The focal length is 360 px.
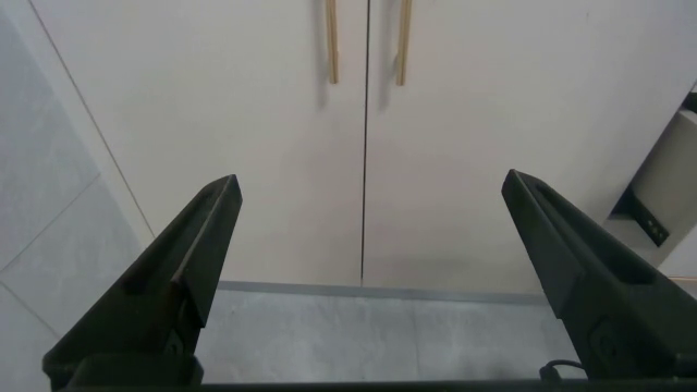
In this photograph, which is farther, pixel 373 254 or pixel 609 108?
pixel 373 254

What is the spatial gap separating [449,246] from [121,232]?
23.45 inches

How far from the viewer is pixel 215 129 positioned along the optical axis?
50.5 centimetres

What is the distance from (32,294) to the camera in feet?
1.54

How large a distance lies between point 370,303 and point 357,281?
0.12 meters

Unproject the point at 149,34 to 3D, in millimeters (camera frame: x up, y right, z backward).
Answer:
(203, -240, -422)

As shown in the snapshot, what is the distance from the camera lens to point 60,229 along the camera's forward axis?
0.51m

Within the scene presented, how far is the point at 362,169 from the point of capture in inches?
21.36

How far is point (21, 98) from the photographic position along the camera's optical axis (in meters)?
0.44

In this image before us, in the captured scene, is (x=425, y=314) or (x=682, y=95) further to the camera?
(x=425, y=314)

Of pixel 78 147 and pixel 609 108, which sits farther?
pixel 78 147

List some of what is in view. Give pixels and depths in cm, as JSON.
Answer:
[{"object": "cabinet doors", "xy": [365, 130], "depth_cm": 49.7}]

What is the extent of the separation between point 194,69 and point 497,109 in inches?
15.73

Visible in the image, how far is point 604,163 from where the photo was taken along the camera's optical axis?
1.701 ft

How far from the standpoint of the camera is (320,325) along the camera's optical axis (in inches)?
30.82

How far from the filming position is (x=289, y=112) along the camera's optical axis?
48.4 centimetres

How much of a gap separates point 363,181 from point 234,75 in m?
0.24

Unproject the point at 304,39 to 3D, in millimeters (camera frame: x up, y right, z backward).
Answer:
(193, -52, -419)
